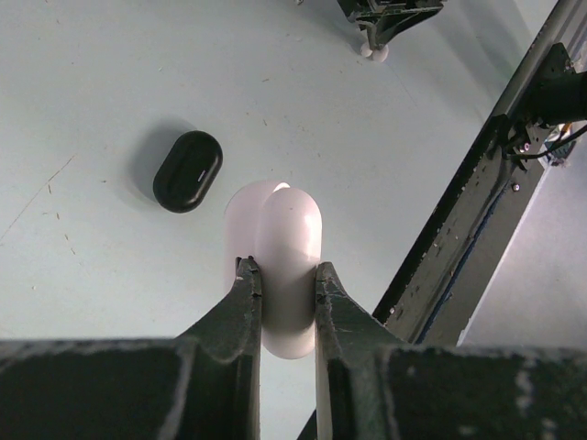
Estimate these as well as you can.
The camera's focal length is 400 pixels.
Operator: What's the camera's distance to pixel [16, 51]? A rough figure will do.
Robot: 263 mm.
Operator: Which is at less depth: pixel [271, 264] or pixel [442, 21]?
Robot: Pixel [271, 264].
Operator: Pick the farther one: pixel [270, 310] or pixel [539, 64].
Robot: Pixel [539, 64].
